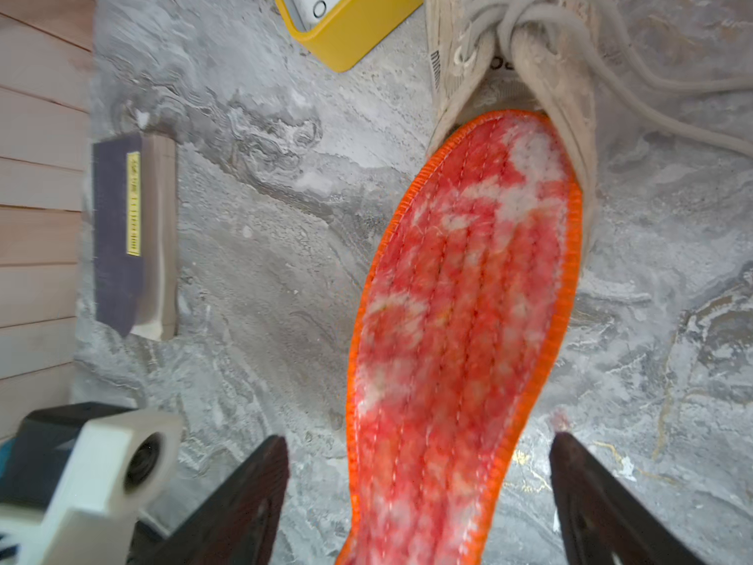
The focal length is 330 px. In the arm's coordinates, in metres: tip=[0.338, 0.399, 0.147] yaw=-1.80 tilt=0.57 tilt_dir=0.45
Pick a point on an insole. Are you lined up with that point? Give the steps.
Insole: pixel (458, 332)
Spot straight below the gripper: (435, 435)
Offset right in the image ≈ 0.005 m
Offset up in the image ≈ 0.029 m
Image right, in the arm's axes = (cos(yaw), sin(yaw)) = (cos(-1.80), sin(-1.80)) = (-0.227, -0.974)
Image up, in the arm's axes = (-sin(yaw), cos(yaw)) = (0.974, -0.227)
Move = offset right × image right + offset up × image up = 0.005 × (-0.227, -0.974) + 0.029 × (0.974, -0.227) = (0.027, -0.011) m
Goal = tip + move = (0.338, 0.399) + (0.027, -0.011) = (0.365, 0.388) m
Distance to move = √(0.027² + (-0.011)²) = 0.029 m
Lined up (within 0.02 m)? 0.029 ≥ 0.02, so no
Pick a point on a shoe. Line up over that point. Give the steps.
Shoe: pixel (479, 63)
Spot straight below the gripper: (435, 435)
Offset right in the image ≈ 0.005 m
Offset up in the image ≈ 0.122 m
Image right, in the arm's axes = (cos(yaw), sin(yaw)) = (cos(-1.80), sin(-1.80)) = (-0.227, -0.974)
Image up, in the arm's axes = (-sin(yaw), cos(yaw)) = (0.974, -0.227)
Move = offset right × image right + offset up × image up = 0.005 × (-0.227, -0.974) + 0.122 × (0.974, -0.227) = (0.118, -0.033) m
Goal = tip + move = (0.338, 0.399) + (0.118, -0.033) = (0.456, 0.366) m
Distance to move = √(0.118² + (-0.033)²) = 0.123 m
Already lined up (within 0.02 m)? 0.123 ≥ 0.02, so no
